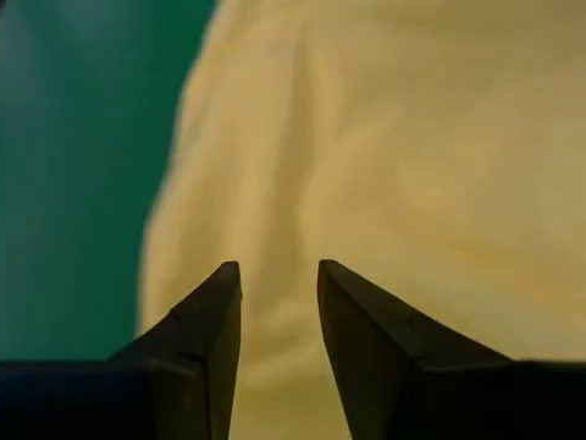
Query: In the direction the gripper is pointing, how far off is the wrinkled garment near (402, 147)?
Result: Around 3.6 inches.
Query: how much do i slide the jaws over and up or down so they're lined up on the wrinkled garment near (402, 147)
Result: Right: 2.6 inches and up: 0.9 inches.
